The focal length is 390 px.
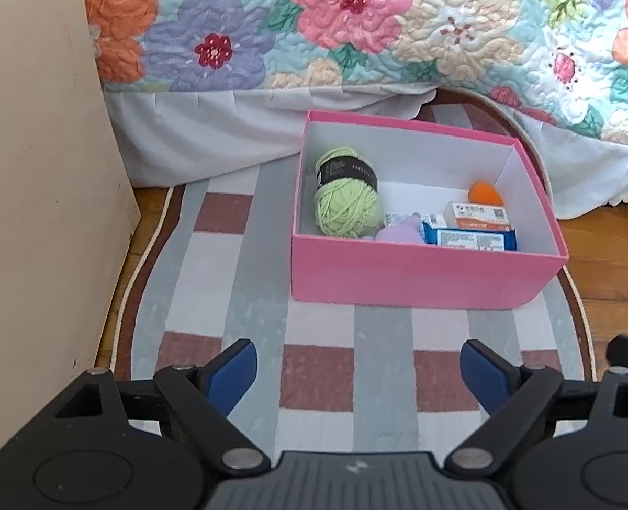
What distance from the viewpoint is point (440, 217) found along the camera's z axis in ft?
1.57

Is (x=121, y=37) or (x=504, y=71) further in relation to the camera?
(x=504, y=71)

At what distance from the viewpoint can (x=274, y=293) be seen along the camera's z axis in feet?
1.40

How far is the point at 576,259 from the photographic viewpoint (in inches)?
19.33

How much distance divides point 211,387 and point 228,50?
1.414ft

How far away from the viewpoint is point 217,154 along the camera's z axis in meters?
0.50

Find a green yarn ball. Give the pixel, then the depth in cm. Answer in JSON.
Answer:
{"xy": [346, 193], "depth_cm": 42.4}

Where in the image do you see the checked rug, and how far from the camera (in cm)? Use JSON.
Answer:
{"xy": [320, 376], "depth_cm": 37.4}

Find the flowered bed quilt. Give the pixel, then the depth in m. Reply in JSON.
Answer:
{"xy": [404, 26], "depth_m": 0.405}

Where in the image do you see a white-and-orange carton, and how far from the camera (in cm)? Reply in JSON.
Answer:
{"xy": [480, 214], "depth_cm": 47.1}

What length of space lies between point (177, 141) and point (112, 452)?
470mm

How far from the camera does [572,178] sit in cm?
49.3

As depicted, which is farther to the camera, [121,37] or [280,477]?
[121,37]

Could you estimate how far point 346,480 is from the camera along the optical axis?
55mm

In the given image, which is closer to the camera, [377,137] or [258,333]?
[258,333]

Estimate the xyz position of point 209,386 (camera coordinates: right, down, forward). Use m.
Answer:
(-0.032, 0.039, 0.108)

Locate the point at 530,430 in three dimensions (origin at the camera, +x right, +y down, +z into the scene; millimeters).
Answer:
(43, 36, 64)

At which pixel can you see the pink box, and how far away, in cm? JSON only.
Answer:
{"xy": [425, 272], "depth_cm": 36.8}

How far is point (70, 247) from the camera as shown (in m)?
0.31

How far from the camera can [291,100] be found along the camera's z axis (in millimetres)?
497

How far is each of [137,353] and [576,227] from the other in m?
0.65

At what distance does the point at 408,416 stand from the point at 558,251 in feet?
0.77
